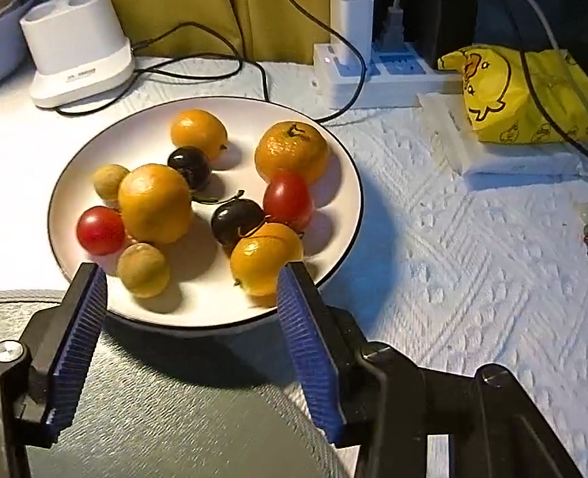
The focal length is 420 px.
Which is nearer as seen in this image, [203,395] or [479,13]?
[203,395]

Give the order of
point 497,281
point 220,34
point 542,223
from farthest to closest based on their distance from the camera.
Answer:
point 220,34
point 542,223
point 497,281

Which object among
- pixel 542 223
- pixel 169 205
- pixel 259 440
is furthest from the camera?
pixel 542 223

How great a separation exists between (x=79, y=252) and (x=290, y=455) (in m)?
0.15

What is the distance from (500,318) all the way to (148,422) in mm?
185

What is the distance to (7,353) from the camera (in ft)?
0.23

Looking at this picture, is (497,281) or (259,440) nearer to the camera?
(259,440)

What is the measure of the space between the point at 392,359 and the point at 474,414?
0.02 meters

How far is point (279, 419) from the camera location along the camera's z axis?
17.5 cm

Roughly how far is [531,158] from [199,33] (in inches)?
12.63

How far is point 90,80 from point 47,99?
0.142 feet

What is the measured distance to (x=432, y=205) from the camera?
10.27 inches

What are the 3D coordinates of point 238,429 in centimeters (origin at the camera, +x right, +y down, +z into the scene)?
(-2.0, 8.5, 17.1)

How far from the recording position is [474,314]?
0.701ft

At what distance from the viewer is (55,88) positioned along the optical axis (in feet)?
1.02

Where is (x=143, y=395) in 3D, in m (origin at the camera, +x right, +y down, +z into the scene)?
(-0.064, 0.075, 0.175)

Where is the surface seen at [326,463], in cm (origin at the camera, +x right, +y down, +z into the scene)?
(1.9, 9.7, 16.3)

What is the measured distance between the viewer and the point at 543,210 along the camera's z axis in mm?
259

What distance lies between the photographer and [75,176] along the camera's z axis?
0.23m

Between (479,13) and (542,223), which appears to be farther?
(479,13)

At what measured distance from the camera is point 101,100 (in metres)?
0.33

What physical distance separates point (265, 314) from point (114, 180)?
0.13 metres

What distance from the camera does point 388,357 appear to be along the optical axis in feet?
0.28
